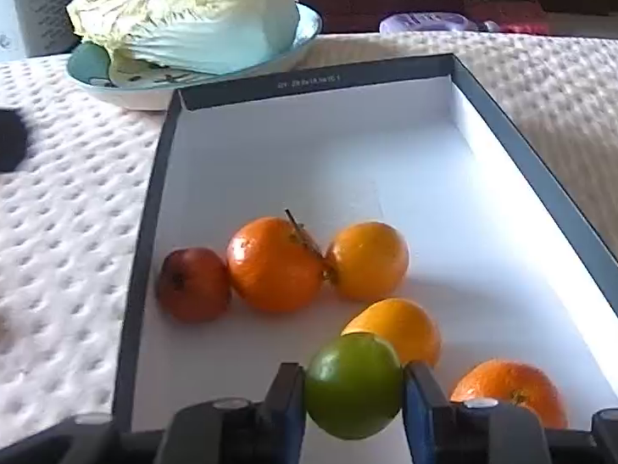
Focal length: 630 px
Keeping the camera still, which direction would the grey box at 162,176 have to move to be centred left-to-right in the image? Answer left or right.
Right.
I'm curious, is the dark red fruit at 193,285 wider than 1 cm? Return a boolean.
True
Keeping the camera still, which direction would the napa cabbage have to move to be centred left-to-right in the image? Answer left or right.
Right.
